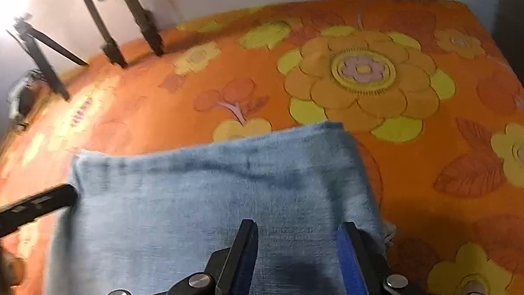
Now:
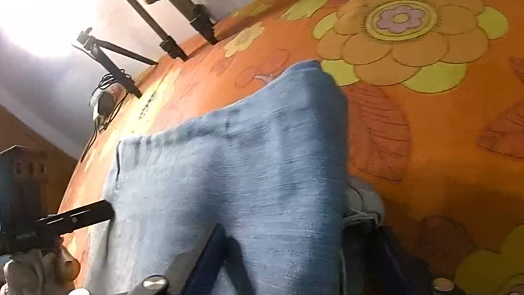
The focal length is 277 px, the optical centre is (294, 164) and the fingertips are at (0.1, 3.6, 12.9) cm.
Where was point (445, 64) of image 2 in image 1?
[405, 118]
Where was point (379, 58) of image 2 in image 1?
[348, 105]
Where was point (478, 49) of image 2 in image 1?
[431, 107]
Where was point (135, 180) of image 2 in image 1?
[106, 206]
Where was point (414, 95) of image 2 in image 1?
[380, 143]
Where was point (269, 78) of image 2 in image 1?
[236, 107]
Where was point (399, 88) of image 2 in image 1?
[367, 136]
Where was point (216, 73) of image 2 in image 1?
[167, 90]
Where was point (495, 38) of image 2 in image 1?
[444, 99]
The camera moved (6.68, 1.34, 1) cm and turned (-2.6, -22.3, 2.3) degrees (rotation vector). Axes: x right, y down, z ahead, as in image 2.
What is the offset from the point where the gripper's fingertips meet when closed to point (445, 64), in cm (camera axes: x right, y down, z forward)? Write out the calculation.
Same point in image 1: (405, 118)
Lens distortion: too large to triangulate
Estimated depth: about 15.5 cm
Right of the camera: about 10.0 cm
Down from the camera: about -6.6 cm
From the fingertips = (right, down, depth) - fingertips = (10.0, -6.6, 15.5) - (0.1, 3.6, 12.9) = (9.9, -10.2, 2.6) cm
Would the fingertips close on that exact spot? no
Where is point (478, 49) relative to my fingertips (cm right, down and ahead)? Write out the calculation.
Same point in image 1: (431, 107)
Lens distortion: too large to triangulate
Estimated depth: about 14.5 cm
Right of the camera: about 12.5 cm
Down from the camera: about -7.8 cm
From the fingertips = (right, down, depth) - fingertips = (12.5, -7.8, 14.5) - (0.1, 3.6, 12.9) = (12.4, -11.4, 1.6) cm
Would the fingertips close on that exact spot? no
